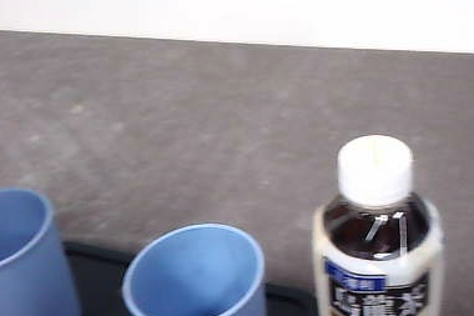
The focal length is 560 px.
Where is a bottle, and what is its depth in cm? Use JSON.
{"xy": [377, 235], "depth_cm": 22.3}
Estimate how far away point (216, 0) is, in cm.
64.9
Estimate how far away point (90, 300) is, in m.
0.406
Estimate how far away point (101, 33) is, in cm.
71.5
